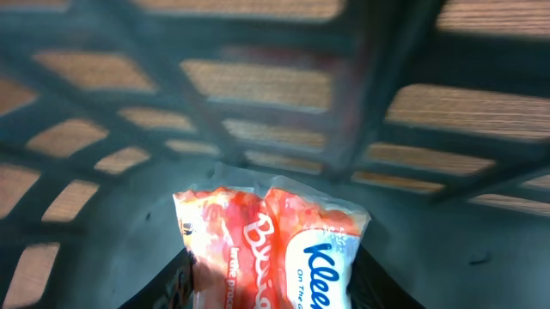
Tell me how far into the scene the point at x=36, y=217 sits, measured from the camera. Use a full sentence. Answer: The distance from the camera to the point at x=36, y=217 comes out to 3.8 inches.
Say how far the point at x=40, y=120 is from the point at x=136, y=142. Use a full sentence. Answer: Measured point to point, the point at x=40, y=120 and the point at x=136, y=142 are 1.1 inches apart.
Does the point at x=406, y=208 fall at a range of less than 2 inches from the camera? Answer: No
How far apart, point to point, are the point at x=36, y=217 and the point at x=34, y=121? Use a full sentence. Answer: The real-world distance between the point at x=36, y=217 and the point at x=34, y=121 is approximately 1.8 inches.
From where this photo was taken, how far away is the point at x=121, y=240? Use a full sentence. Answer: The point at x=121, y=240 sits 4.7 inches from the camera.
